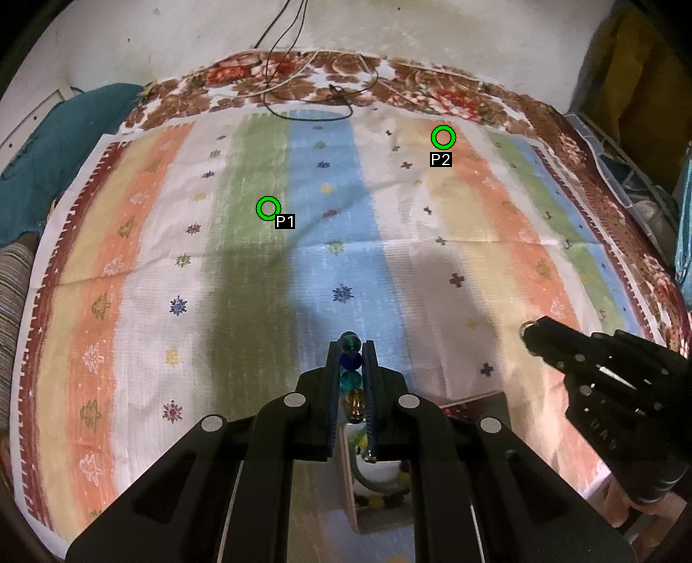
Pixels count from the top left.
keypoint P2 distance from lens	50.5 centimetres.
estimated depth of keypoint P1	33.4 centimetres.
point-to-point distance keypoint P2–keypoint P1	42.5 centimetres.
